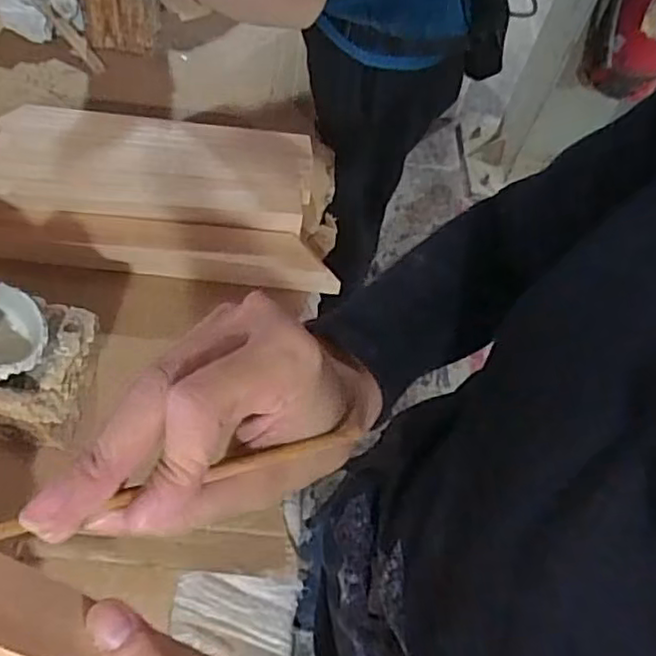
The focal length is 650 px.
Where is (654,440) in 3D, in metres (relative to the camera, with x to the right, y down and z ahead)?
(0.108, 0.036, 0.233)

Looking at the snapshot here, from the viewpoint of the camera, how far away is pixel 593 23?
144.0 centimetres

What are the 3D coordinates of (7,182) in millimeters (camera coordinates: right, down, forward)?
(-399, -181, 766)

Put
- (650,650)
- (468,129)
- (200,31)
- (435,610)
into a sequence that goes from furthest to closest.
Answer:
(468,129) → (200,31) → (435,610) → (650,650)

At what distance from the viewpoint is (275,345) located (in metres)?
0.229

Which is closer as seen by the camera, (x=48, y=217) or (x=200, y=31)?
(x=48, y=217)

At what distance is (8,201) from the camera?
76.9 centimetres

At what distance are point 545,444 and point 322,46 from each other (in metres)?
0.744

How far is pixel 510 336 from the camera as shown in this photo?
30.5 centimetres

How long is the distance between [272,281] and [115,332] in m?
0.204

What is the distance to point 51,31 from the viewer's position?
98.8cm

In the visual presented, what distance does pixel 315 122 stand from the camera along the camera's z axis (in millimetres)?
1000

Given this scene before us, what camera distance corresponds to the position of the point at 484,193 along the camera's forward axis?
6.021ft

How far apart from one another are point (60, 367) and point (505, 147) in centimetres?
152.0

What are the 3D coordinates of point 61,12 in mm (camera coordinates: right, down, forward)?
(-434, -514, 980)

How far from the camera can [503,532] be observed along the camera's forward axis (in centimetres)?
28.5

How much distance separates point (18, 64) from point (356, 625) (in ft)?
3.140

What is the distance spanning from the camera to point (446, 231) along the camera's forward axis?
0.422 m

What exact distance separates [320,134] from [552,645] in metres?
0.887

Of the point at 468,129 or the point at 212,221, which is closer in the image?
the point at 212,221

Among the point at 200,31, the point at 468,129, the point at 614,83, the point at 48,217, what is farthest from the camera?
the point at 468,129

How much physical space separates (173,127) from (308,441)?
69.0cm

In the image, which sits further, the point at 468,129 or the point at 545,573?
the point at 468,129
